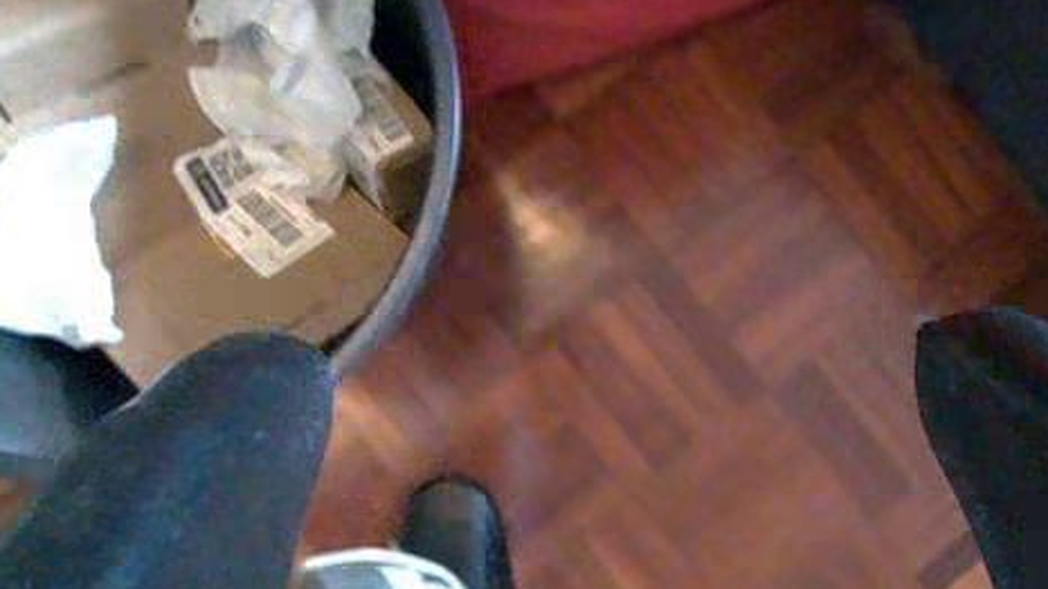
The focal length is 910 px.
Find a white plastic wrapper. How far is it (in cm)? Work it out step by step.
Pixel: (37, 279)
Opposite edges: (36, 133), (42, 335)
Size in the image = √((42 − 36)² + (335 − 133)²) = 202 px
Actual size ≈ 10.1 cm
Distance from the camera = focal length × actual size ÷ size in the image = 910 × 10.1 ÷ 202 = 45.5 cm
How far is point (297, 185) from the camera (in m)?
0.51
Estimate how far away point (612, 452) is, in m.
0.65
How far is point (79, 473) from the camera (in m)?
0.07
